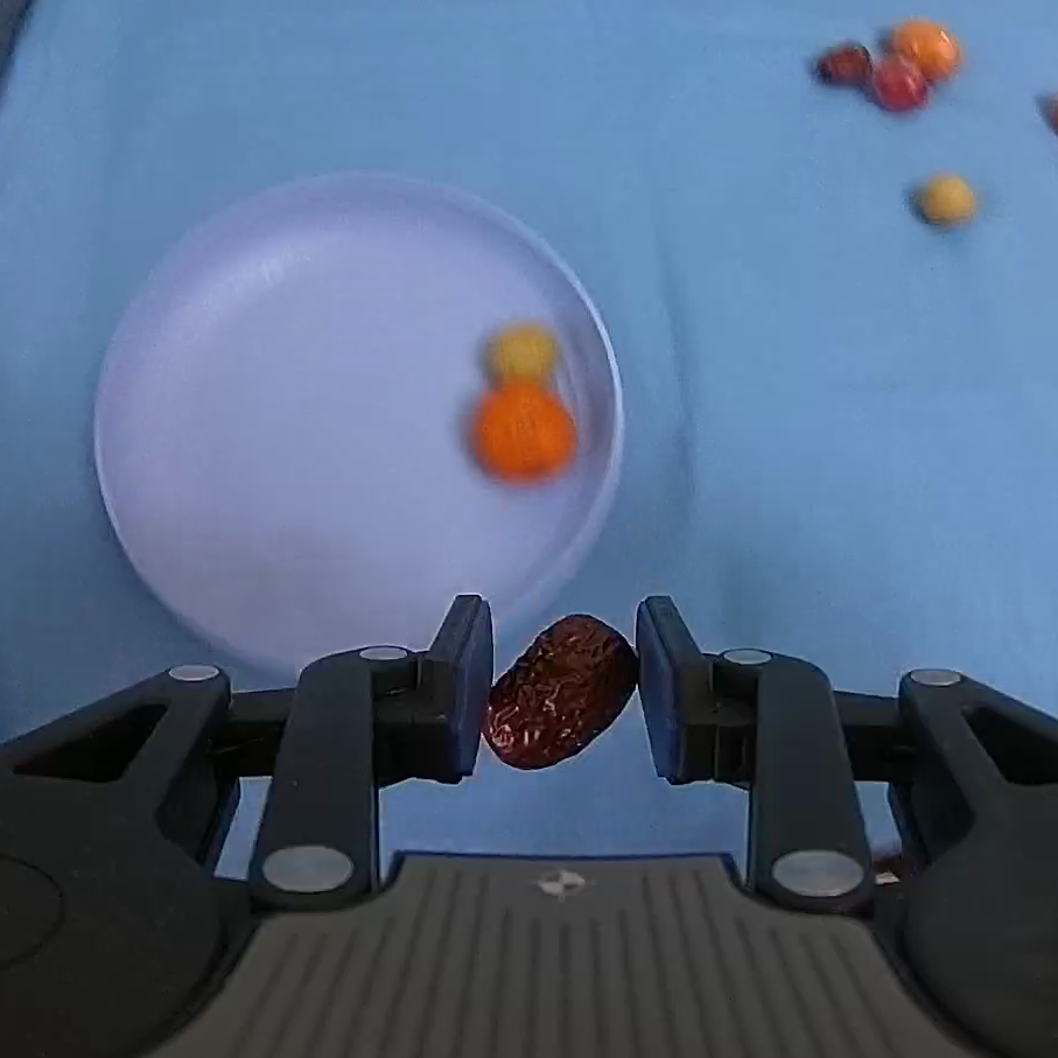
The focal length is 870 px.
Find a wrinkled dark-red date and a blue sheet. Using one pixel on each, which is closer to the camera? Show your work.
Wrinkled dark-red date: pixel (570, 682), depth ≈ 14.6 cm
Blue sheet: pixel (901, 445), depth ≈ 35.4 cm
Depths: 14.6 < 35.4
Closer: wrinkled dark-red date
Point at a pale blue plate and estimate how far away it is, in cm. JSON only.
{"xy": [299, 492], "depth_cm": 31.3}
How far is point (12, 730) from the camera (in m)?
0.257
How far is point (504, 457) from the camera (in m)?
0.309
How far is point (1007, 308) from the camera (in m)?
0.389
